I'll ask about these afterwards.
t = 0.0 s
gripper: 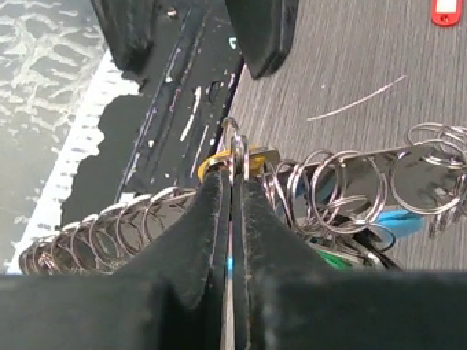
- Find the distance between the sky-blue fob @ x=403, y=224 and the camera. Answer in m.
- roughly 0.156 m
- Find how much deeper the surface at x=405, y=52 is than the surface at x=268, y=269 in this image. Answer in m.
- roughly 0.319 m
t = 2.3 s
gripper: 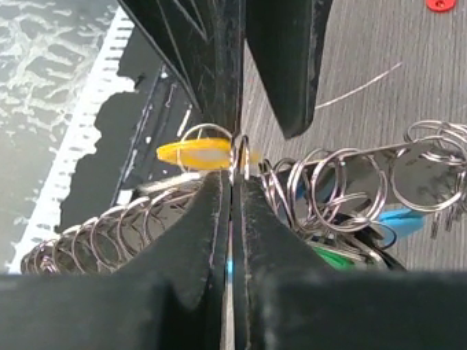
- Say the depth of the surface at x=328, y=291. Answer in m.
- roughly 0.035 m
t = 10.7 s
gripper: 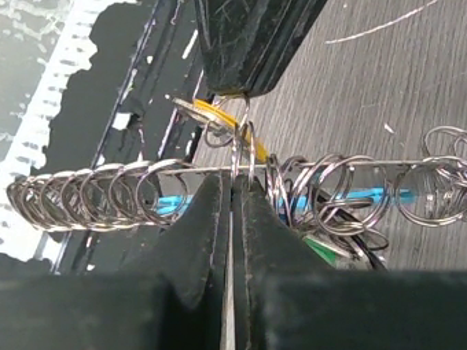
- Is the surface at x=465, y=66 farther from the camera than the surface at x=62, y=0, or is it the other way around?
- the surface at x=62, y=0
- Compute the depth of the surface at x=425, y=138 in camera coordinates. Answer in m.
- roughly 0.322 m
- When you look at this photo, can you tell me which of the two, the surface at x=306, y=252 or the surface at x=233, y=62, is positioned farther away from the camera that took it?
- the surface at x=233, y=62
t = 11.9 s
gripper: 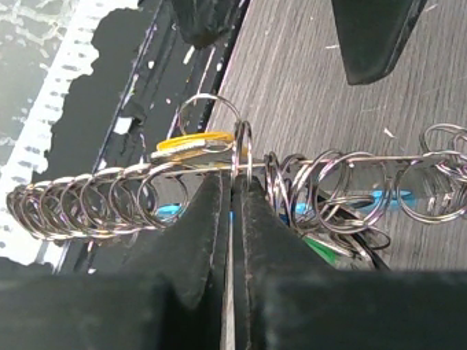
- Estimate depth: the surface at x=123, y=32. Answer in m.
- roughly 0.391 m
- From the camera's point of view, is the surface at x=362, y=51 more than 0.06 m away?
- yes
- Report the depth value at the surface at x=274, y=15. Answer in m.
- roughly 0.372 m
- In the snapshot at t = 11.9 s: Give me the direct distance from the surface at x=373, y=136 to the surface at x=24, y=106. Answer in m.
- roughly 0.247 m
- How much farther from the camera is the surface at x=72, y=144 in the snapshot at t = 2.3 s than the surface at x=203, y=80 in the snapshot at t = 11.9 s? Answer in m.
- 0.071 m
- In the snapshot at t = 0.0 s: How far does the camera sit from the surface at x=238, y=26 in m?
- roughly 0.147 m
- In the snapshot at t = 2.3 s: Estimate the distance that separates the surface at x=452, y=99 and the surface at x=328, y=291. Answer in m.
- roughly 0.368 m
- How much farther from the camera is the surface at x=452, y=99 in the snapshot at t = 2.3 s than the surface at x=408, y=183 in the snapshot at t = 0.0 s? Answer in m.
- 0.217 m
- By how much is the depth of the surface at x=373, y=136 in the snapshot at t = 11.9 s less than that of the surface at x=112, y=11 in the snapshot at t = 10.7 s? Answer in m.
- 0.058 m
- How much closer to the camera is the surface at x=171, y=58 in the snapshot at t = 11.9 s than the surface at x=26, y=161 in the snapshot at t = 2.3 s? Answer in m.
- 0.067 m
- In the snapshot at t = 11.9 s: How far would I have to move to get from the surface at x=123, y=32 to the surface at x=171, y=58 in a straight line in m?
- roughly 0.045 m
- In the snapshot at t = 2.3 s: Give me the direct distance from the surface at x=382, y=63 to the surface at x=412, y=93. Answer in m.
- roughly 0.033 m
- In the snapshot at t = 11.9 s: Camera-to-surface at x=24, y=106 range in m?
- roughly 0.390 m
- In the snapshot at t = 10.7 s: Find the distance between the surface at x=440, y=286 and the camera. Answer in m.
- roughly 0.035 m
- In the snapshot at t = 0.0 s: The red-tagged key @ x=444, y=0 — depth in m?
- roughly 0.408 m
